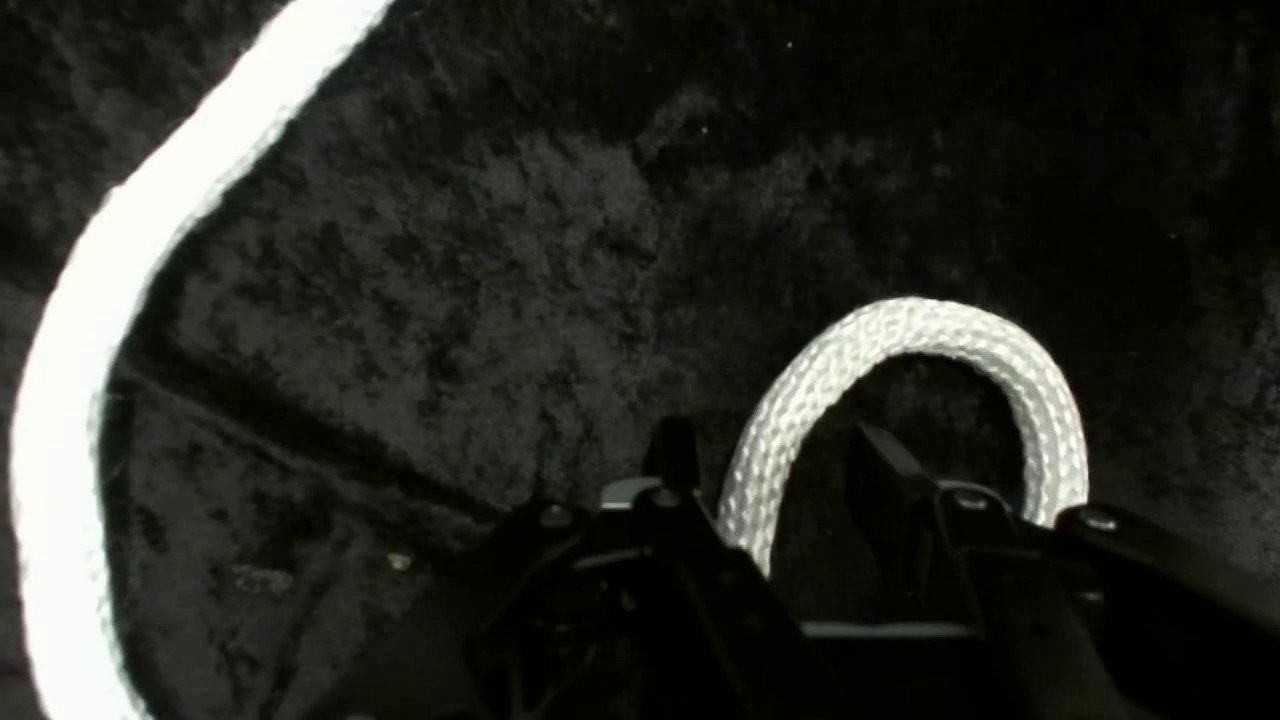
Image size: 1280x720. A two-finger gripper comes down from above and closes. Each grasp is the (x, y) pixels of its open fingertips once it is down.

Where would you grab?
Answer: [[881, 258], [889, 423]]

